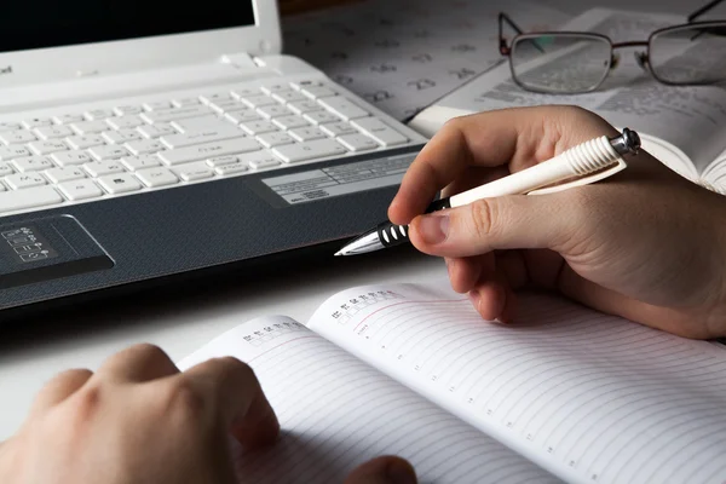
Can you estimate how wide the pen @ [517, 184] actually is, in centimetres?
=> It measures about 0.9 cm.
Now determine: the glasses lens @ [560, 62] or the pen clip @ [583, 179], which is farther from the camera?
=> That's the glasses lens.
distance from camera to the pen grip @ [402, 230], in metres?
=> 0.589 m or so.
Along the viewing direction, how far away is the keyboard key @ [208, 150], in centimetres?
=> About 68.4 cm from the camera.
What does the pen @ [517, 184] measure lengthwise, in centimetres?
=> 12.2 cm.
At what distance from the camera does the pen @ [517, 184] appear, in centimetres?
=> About 55.4 cm.
